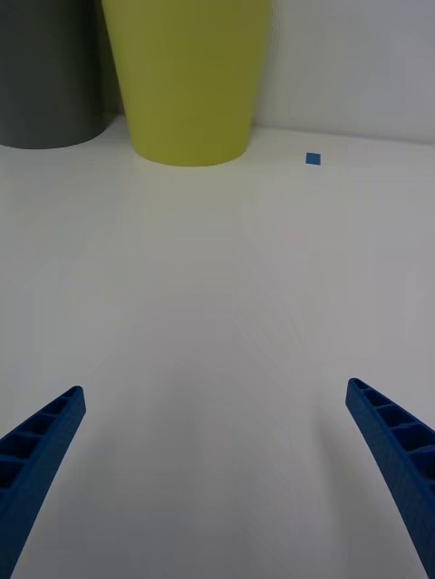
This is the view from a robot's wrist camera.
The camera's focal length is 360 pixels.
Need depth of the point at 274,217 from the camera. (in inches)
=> The depth is 14.1 in.
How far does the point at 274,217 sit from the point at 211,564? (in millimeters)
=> Straight line: 290 mm.
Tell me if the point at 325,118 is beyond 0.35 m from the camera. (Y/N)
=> Y
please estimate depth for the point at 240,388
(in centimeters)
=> 21.2 cm, roughly.
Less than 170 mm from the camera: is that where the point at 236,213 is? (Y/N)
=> N
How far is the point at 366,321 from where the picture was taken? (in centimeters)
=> Estimated at 25.7 cm.
